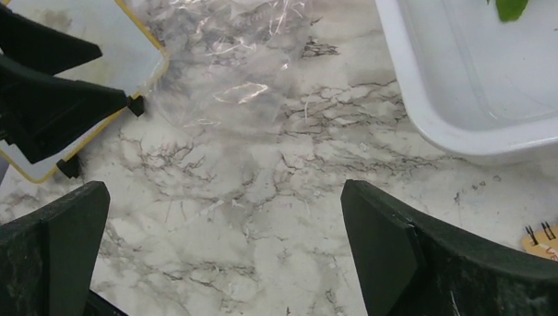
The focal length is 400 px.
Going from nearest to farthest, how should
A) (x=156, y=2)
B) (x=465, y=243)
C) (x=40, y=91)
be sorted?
1. (x=465, y=243)
2. (x=40, y=91)
3. (x=156, y=2)

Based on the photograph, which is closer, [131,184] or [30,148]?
[30,148]

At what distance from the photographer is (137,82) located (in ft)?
1.78

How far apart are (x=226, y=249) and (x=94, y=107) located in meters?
0.23

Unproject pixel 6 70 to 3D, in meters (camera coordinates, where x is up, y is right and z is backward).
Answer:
(0.055, -0.172, -0.234)

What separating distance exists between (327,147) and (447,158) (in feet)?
0.38

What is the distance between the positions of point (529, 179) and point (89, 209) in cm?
35.7

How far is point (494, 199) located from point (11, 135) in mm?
387

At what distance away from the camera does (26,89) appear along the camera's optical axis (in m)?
0.25

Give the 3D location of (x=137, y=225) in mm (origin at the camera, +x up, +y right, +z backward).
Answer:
(-90, -187, -520)

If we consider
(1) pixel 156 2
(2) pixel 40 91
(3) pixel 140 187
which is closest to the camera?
(2) pixel 40 91

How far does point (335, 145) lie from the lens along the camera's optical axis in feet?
1.43

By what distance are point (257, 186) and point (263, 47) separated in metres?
0.18

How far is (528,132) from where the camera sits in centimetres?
23.3

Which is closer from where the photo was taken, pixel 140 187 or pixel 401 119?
pixel 401 119

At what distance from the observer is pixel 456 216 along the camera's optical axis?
37.2 cm

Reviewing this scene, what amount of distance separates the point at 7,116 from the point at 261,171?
27.2 centimetres

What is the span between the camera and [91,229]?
0.13 meters

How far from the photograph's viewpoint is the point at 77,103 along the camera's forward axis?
28.2 centimetres

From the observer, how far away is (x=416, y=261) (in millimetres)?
93

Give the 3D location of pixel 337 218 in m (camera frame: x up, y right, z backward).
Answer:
(-0.061, 0.058, -0.415)

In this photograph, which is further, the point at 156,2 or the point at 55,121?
the point at 156,2

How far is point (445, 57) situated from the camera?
1.346 feet
